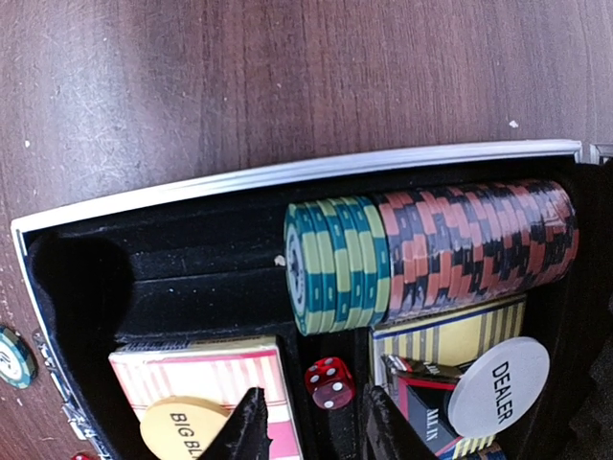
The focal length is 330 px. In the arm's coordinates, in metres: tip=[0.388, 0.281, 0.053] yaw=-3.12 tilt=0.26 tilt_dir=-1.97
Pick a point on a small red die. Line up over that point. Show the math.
Small red die: pixel (329, 380)
Going straight down, the gripper lands at: (308, 354)
Gap right in the picture ~ 0.007 m
Gap up in the picture ~ -0.006 m
Picture right, in the arm's axes = (cos(yaw), sin(yaw)) = (cos(-3.12), sin(-3.12)) = (-1.000, -0.022)
Picture up, in the arm's axes = (-sin(yaw), cos(yaw)) = (0.022, -1.000)
Move = gap right * picture right + gap up * picture up = 0.007 * (-1.000, -0.022) + (-0.006) * (0.022, -1.000) = (-0.007, 0.006) m
Target = tip + move = (0.388, 0.281) + (-0.007, 0.006) = (0.381, 0.287) m
Distance to move = sqrt((-0.007)**2 + 0.006**2) = 0.009 m
Lined up before the move (within 0.02 m)? 0.009 < 0.02, so yes
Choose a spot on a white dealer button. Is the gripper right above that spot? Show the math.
White dealer button: pixel (503, 383)
Going straight down, the gripper lands at: (308, 354)
Gap right in the picture ~ 0.071 m
Gap up in the picture ~ -0.007 m
Picture right, in the arm's axes = (cos(yaw), sin(yaw)) = (cos(-3.12), sin(-3.12)) = (-1.000, -0.022)
Picture up, in the arm's axes = (-sin(yaw), cos(yaw)) = (0.022, -1.000)
Move = gap right * picture right + gap up * picture up = 0.071 * (-1.000, -0.022) + (-0.007) * (0.022, -1.000) = (-0.071, 0.005) m
Target = tip + move = (0.388, 0.281) + (-0.071, 0.005) = (0.317, 0.286) m
Distance to move = sqrt((-0.071)**2 + 0.005**2) = 0.071 m
Lined up (within 0.02 m)? 0.071 >= 0.02, so no
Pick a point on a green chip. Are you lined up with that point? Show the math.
Green chip: pixel (303, 265)
Going straight down, the gripper lands at: (308, 354)
Gap right in the picture ~ -0.002 m
Gap up in the picture ~ 0.046 m
Picture right, in the arm's axes = (cos(yaw), sin(yaw)) = (cos(-3.12), sin(-3.12)) = (-1.000, -0.022)
Picture up, in the arm's axes = (-sin(yaw), cos(yaw)) = (0.022, -1.000)
Move = gap right * picture right + gap up * picture up = -0.002 * (-1.000, -0.022) + 0.046 * (0.022, -1.000) = (0.003, -0.046) m
Target = tip + move = (0.388, 0.281) + (0.003, -0.046) = (0.391, 0.235) m
Distance to move = sqrt(0.003**2 + (-0.046)**2) = 0.046 m
Lined up (within 0.02 m)? 0.046 >= 0.02, so no
